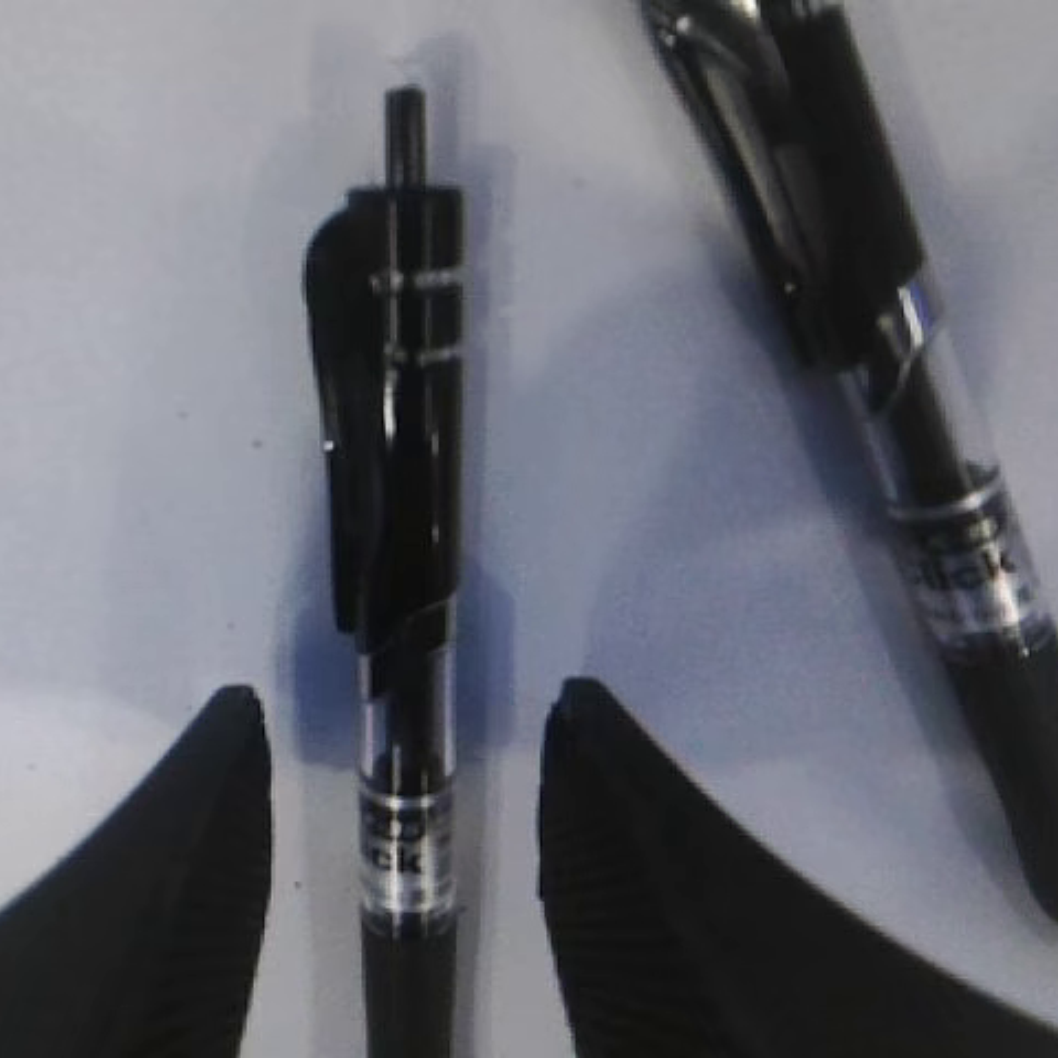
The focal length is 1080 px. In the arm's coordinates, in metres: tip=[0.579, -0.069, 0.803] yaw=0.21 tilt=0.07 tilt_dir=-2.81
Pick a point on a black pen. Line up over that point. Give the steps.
Black pen: pixel (402, 530)
Going straight down, the gripper lands at: (397, 714)
Offset right in the image ~ 0.000 m
Offset up in the image ~ 0.024 m
Image right, in the arm's axes = (cos(yaw), sin(yaw)) = (cos(0.21), sin(0.21)) = (0.978, 0.208)
Image up, in the arm's axes = (-sin(yaw), cos(yaw)) = (-0.208, 0.978)
Move = offset right * image right + offset up * image up = 0.000 * (0.978, 0.208) + 0.024 * (-0.208, 0.978) = (-0.005, 0.023) m
New position = tip + move = (0.579, -0.069) + (-0.005, 0.023) = (0.574, -0.046) m
Distance to move = sqrt((-0.005)**2 + 0.023**2) = 0.024 m
Lined up already (within 0.02 m)? 0.024 >= 0.02, so no
